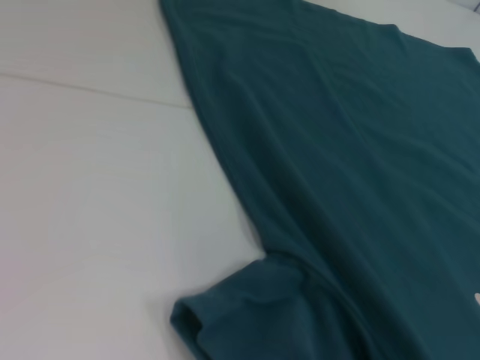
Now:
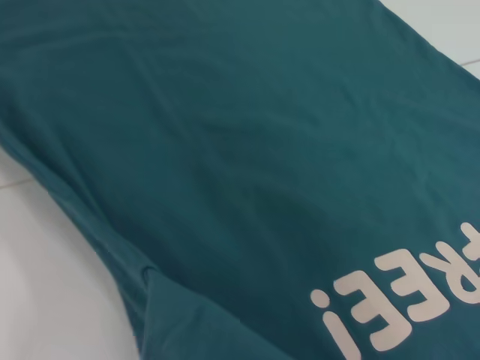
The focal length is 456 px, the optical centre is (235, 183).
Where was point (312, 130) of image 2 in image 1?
[464, 171]
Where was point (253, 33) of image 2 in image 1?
[409, 84]
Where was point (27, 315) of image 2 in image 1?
[226, 205]
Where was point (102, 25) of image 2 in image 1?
[288, 32]
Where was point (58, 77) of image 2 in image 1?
[254, 53]
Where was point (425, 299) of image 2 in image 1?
out of view
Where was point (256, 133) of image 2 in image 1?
[416, 154]
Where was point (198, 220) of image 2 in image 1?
[369, 196]
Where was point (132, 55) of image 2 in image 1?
[312, 61]
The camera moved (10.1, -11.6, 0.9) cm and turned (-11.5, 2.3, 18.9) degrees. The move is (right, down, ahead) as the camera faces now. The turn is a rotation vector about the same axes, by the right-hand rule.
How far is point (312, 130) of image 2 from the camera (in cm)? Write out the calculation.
In image 1: (464, 171)
Lens distortion: small
Without the rotation = (464, 171) rotated by (11.5, -2.3, -18.9) degrees = (419, 7)
Parallax in y = 7 - 130 = -123 px
Pixels from centre = 7 - 183 = -176 px
Depth = (focal length · move down - pixels from centre · move ahead) / parallax = (456 · (-11.6) - (-176) · 0.9) / (-123) = (-5289.6 - (-158.4)) / (-123) = -5131.2 / (-123) = 41.7 cm
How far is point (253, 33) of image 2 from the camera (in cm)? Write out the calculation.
In image 1: (409, 84)
Lens distortion: small
Without the rotation = (409, 84) rotated by (11.5, -2.3, -18.9) degrees = (342, -67)
Parallax in y = -67 - 33 = -100 px
Pixels from centre = -67 - 183 = -250 px
Depth = (focal length · move down - pixels from centre · move ahead) / parallax = (456 · (-11.6) - (-250) · 0.9) / (-100) = (-5289.6 - (-225)) / (-100) = -5064.6 / (-100) = 50.6 cm
